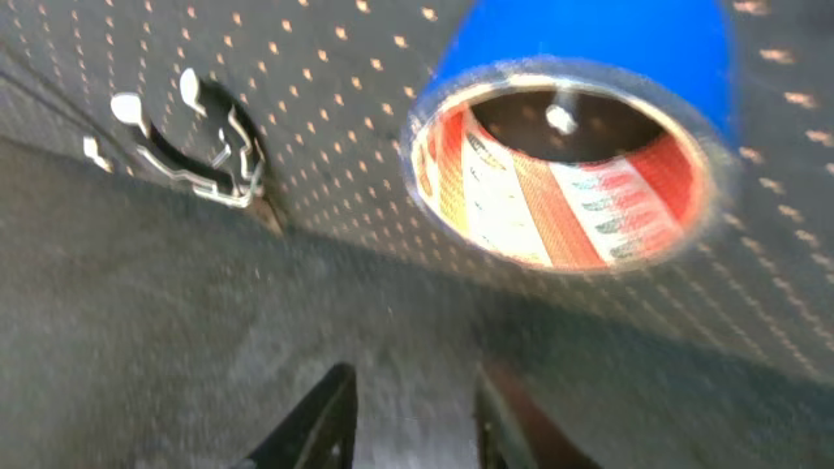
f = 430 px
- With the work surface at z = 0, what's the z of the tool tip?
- The fingertips are 0.22 m off the work surface.
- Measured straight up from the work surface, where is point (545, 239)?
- Relative to the work surface, the height of point (545, 239) is 0.17 m.
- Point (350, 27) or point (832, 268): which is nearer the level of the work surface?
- The one that's lower is point (832, 268).
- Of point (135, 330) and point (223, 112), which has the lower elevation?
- Of point (135, 330) and point (223, 112), point (135, 330) is lower.
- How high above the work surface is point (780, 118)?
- Measured up from the work surface, point (780, 118) is at 0.20 m.
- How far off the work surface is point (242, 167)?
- Measured up from the work surface, point (242, 167) is at 0.11 m.
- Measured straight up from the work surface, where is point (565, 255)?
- Point (565, 255) is 0.17 m above the work surface.
